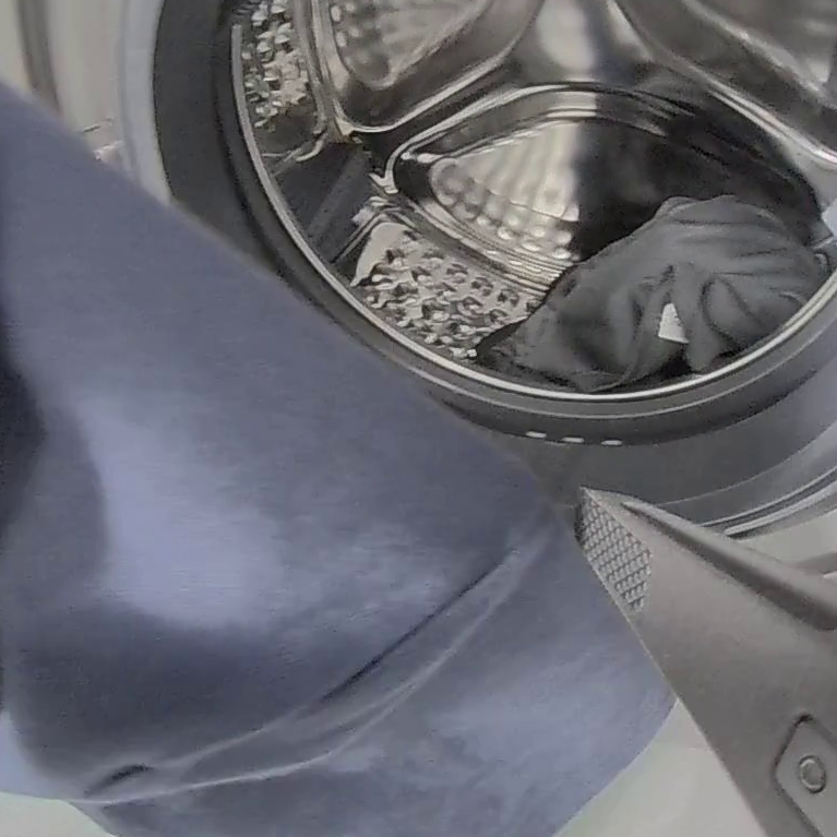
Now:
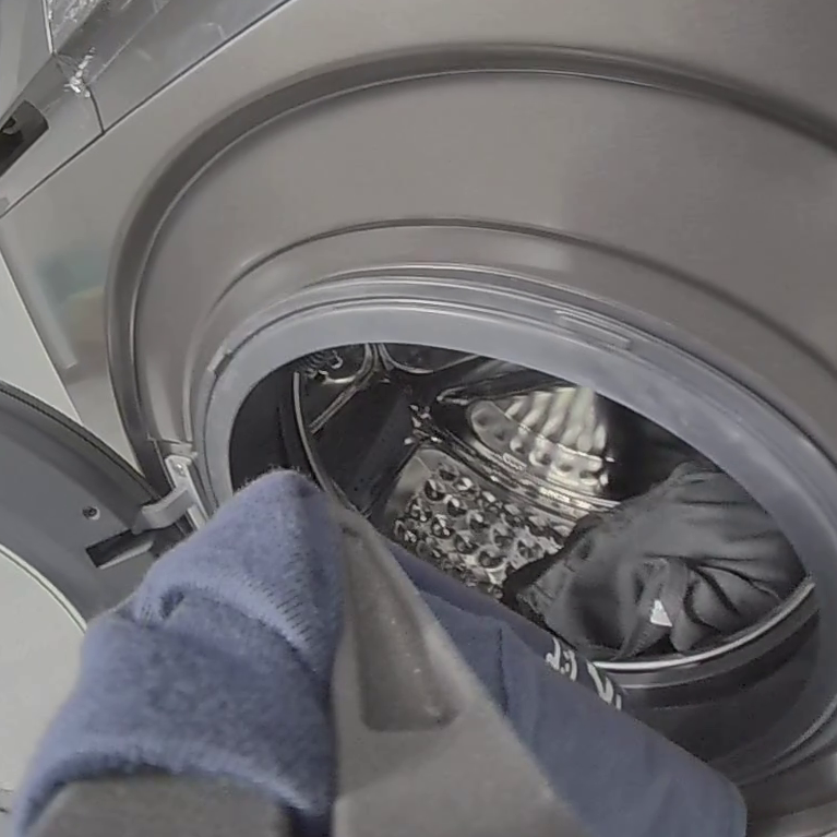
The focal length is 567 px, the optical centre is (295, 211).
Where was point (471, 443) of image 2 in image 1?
[436, 214]
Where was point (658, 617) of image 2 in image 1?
[668, 329]
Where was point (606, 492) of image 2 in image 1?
[583, 254]
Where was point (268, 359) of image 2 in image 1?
out of view
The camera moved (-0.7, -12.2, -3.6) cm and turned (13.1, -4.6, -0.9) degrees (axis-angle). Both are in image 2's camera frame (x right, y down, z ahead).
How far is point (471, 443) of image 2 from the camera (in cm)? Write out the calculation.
Match in image 1: (436, 214)
Lens distortion: too large to triangulate
Depth ≈ 56.6 cm
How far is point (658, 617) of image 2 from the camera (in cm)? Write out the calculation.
Match in image 1: (668, 329)
Lens distortion: too large to triangulate
Depth ≈ 25.2 cm
